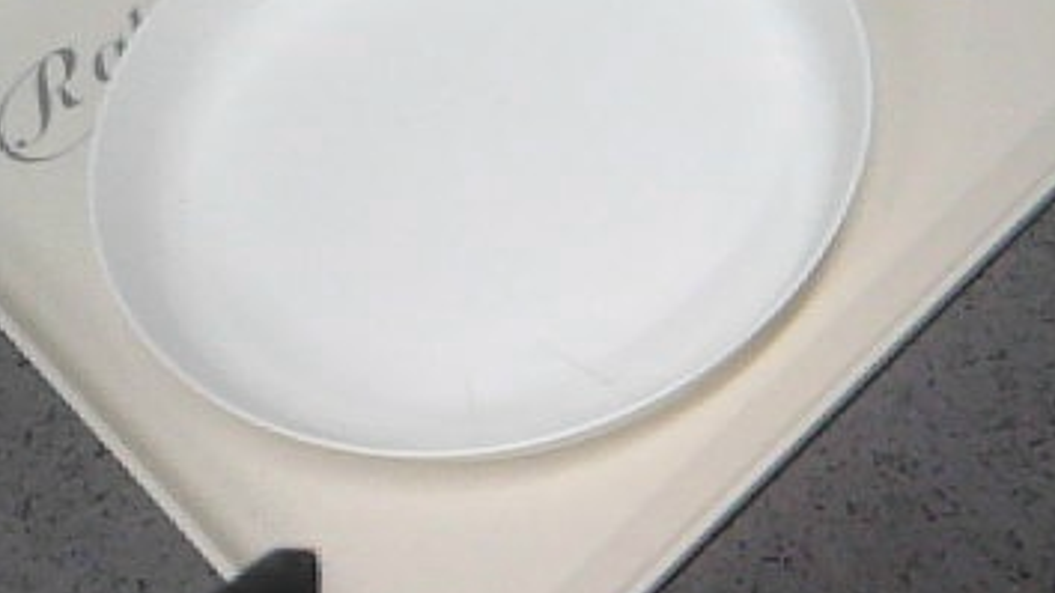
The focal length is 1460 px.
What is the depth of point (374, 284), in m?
0.345
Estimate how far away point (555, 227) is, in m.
0.348
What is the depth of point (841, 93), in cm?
35.2
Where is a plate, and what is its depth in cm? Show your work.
Position in the image: (481, 144)
Opposite edges: (93, 143), (868, 143)
Apparent size = 868 − 93 = 775 px
Real size ≈ 18.6 cm
Depth = focal length × real size / apparent size = 1460 × 18.6 / 775 = 35.0 cm
